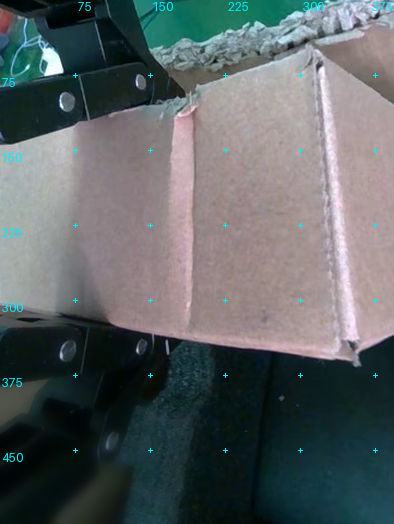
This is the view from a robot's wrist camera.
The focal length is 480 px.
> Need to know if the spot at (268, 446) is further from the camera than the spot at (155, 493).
Yes
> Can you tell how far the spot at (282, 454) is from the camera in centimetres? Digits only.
38
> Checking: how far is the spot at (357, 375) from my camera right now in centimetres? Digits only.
36
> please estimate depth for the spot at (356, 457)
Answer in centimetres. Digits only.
35
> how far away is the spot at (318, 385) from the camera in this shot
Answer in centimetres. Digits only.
38
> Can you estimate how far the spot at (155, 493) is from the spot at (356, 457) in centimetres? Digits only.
14
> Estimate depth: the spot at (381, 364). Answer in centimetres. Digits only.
36
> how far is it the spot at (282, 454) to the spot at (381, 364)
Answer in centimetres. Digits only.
10
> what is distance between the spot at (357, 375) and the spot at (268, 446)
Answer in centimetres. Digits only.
9
